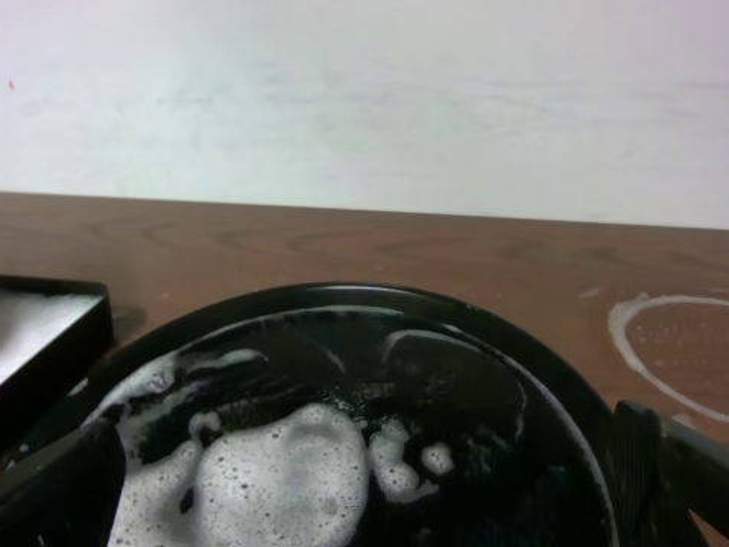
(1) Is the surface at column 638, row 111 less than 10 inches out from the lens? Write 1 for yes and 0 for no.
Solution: 0
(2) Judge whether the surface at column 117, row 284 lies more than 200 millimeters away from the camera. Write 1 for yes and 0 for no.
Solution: 1
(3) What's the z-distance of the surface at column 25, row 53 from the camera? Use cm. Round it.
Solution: The surface at column 25, row 53 sits about 65 centimeters away.
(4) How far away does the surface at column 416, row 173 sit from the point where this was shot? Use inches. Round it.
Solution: It's 24 inches away.
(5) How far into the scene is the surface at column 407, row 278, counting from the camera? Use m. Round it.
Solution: Maybe 0.49 meters.
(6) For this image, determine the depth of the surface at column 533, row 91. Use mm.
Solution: That's 527 millimeters.
